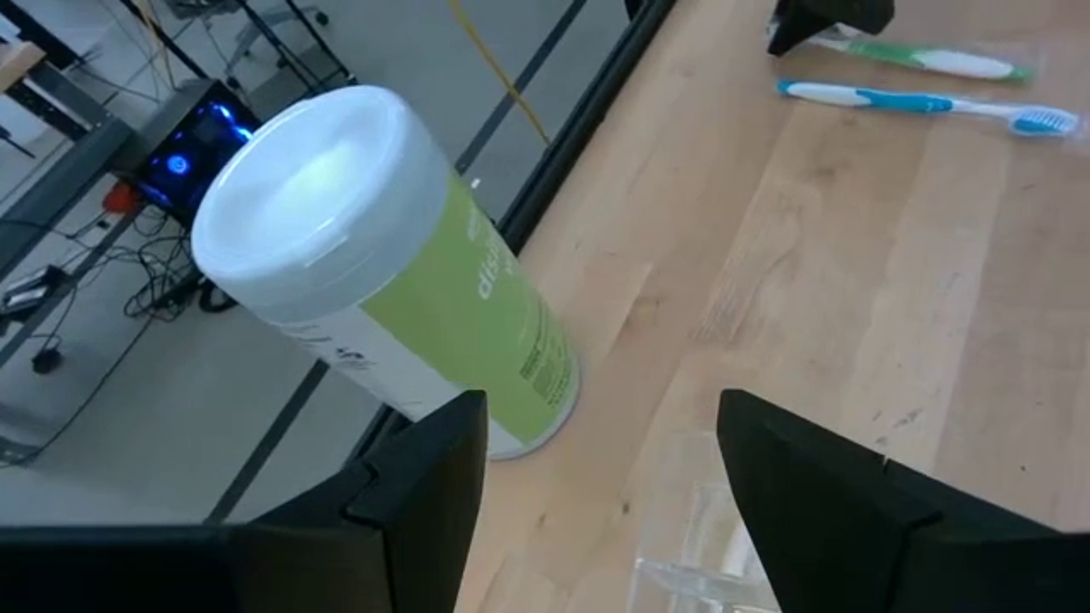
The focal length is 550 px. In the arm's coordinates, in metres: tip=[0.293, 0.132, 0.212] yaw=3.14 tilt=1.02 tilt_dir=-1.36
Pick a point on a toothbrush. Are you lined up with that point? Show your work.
Toothbrush: pixel (1031, 120)
Going straight down, the gripper lands at: (718, 592)
Error right in the picture ≈ 0.235 m
Error up in the picture ≈ 0.242 m
Picture right, in the arm's axes = (cos(yaw), sin(yaw)) = (cos(3.14), sin(3.14)) = (-1.000, 0.002)
Picture up, in the arm's axes = (-sin(yaw), cos(yaw)) = (-0.002, -1.000)
Move = error right · picture right + error up · picture up = 0.235 · (-1.000, 0.002) + 0.242 · (-0.002, -1.000) = (-0.235, -0.242) m
New position = tip + move = (0.293, 0.132) + (-0.235, -0.242) = (0.058, -0.110) m
Distance to move = √((-0.235)² + (-0.242)²) = 0.337 m
Lined up (within 0.02 m)? 0.337 ≥ 0.02, so no
